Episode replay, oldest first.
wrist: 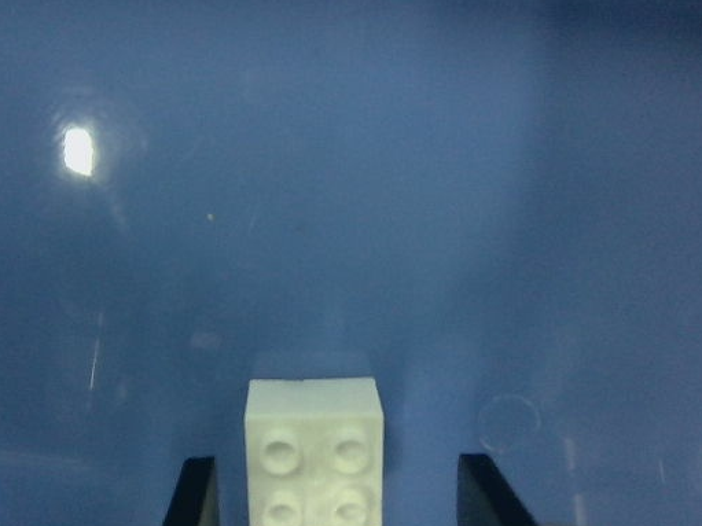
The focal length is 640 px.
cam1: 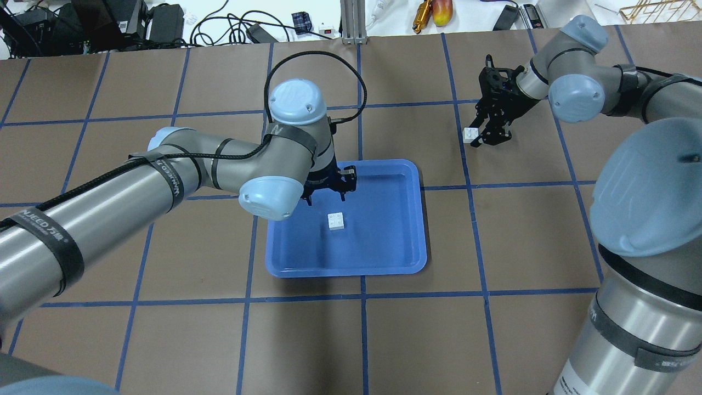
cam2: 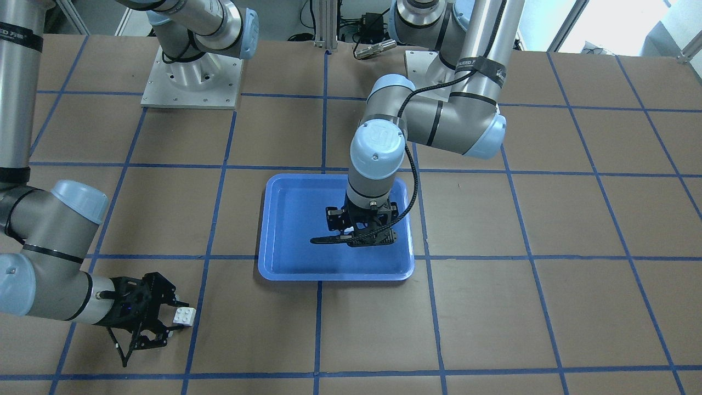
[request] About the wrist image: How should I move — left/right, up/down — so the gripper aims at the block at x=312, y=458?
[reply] left 0.5 centimetres, up 0.5 centimetres
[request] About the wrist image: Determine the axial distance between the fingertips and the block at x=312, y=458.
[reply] 0.7 centimetres
